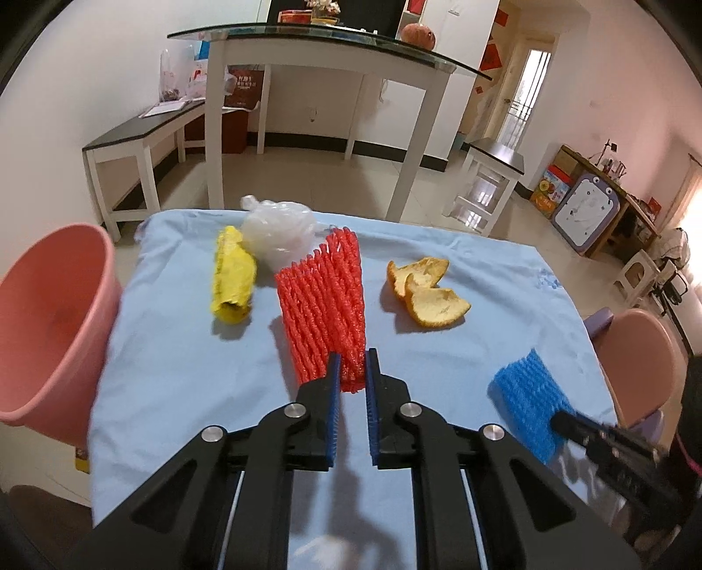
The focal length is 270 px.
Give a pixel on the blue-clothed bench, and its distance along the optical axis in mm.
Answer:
[176,373], 149 mm

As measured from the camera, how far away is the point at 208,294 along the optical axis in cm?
19.9

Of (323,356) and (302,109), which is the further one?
(302,109)

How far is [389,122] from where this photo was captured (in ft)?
5.43

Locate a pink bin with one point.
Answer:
(48, 329)

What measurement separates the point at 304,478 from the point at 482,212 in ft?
4.89

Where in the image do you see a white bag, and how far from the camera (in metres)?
[279, 235], 0.202 metres

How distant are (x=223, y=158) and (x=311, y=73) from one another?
79.9cm

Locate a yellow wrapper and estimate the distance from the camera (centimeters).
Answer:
[233,276], 18.5 centimeters

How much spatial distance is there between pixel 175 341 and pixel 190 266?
0.08m

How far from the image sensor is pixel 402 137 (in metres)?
1.76

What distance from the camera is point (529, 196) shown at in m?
2.23

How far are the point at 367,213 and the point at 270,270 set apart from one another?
112.5cm

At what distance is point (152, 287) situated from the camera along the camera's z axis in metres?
0.18

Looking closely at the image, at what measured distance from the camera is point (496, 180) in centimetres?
205.5

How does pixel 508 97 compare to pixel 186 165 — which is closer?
pixel 186 165

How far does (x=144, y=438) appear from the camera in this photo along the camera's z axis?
0.11m

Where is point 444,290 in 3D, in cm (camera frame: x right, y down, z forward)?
(8.4, 0.2, 23.7)

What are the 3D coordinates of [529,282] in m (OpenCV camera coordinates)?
(0.231, -0.008, 0.297)

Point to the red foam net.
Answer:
(323, 303)

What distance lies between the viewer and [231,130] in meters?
1.39

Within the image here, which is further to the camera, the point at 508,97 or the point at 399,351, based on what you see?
the point at 508,97
